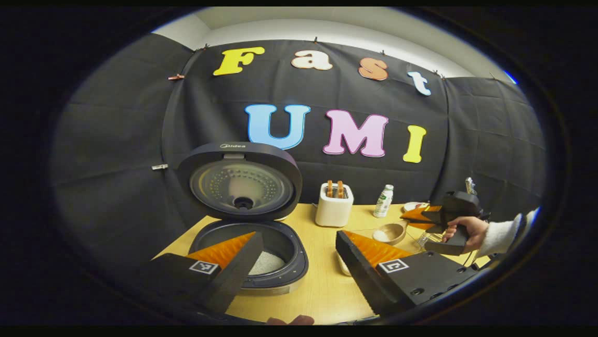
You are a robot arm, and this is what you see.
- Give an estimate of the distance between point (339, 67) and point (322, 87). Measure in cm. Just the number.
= 17.9
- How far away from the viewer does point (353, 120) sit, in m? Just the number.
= 0.813
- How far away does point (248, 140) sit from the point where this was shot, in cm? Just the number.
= 84.0
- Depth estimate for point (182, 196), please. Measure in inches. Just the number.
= 34.3
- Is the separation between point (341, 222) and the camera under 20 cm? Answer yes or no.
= no
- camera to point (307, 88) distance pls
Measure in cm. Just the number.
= 77.2
